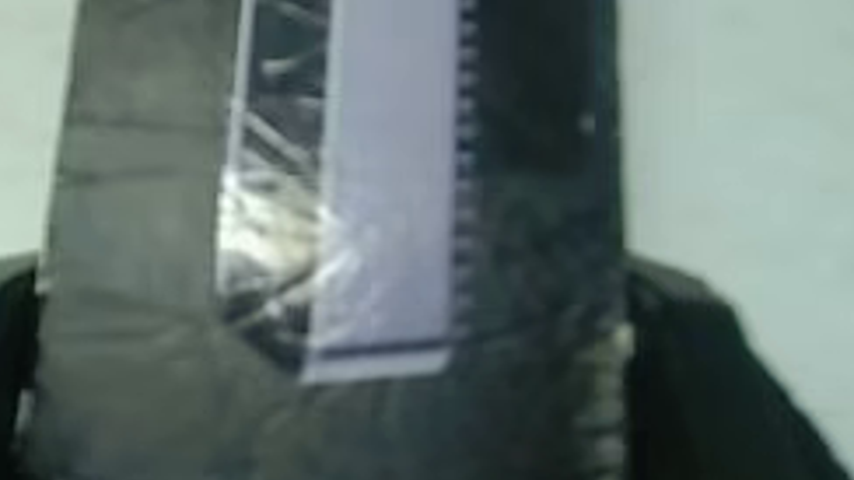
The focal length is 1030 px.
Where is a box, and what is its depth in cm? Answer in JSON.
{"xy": [337, 275], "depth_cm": 9.6}
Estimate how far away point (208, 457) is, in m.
0.09
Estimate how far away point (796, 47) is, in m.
0.15
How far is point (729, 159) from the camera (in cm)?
14.5
